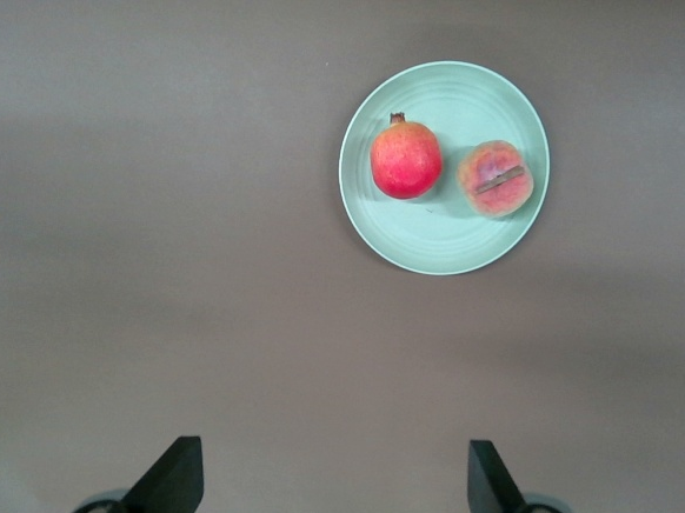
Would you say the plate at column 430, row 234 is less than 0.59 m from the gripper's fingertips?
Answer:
Yes
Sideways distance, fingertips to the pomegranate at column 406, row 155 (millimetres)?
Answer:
Right 51 mm
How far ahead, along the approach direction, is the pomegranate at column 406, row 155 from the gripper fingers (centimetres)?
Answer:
30.5 cm
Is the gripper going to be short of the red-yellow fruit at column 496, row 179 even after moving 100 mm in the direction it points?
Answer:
Yes
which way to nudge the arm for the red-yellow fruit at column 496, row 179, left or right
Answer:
Right
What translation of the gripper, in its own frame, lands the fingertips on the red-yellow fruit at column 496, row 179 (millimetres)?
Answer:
Right 140 mm, then up 130 mm, then forward 306 mm
